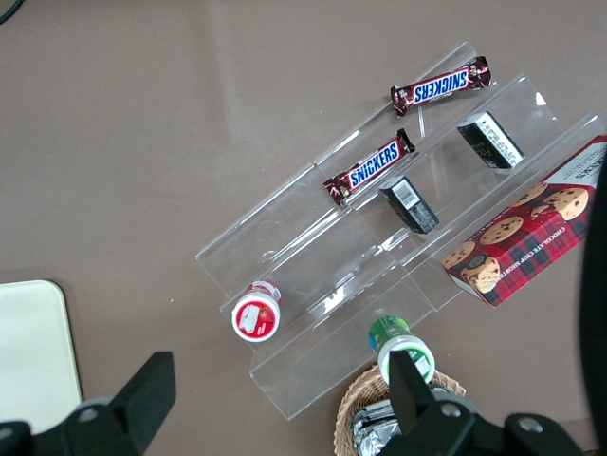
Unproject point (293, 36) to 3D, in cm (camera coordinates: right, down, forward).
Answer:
(-2.4, -28.2, 56.5)

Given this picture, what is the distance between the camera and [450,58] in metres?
0.57

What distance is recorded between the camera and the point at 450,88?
0.53 m

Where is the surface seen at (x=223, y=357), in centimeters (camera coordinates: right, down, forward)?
(-13.9, 21.4, 60.9)

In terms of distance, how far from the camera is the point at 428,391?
0.11 m

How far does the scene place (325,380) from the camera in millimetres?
524

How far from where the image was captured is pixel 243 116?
57.6 cm

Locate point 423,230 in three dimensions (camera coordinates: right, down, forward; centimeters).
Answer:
(13.4, 0.6, 44.3)

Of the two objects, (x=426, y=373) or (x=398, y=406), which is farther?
(x=426, y=373)

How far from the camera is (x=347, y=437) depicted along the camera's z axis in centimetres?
59.0

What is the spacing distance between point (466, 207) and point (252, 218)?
12.91 inches

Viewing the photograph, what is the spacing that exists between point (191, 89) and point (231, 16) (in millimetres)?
123

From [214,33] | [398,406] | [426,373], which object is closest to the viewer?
[398,406]

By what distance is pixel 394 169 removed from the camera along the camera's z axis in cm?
52.2

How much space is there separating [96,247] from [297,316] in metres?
0.33

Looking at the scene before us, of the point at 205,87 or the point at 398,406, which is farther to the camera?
the point at 205,87

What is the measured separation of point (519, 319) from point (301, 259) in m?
0.36

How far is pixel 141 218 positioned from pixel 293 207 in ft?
0.77

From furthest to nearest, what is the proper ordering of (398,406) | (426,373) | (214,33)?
(214,33) → (426,373) → (398,406)

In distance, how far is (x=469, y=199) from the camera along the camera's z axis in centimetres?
58.3

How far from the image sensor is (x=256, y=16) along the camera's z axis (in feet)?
1.84

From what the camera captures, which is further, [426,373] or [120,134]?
[120,134]

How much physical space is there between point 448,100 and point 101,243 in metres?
0.57
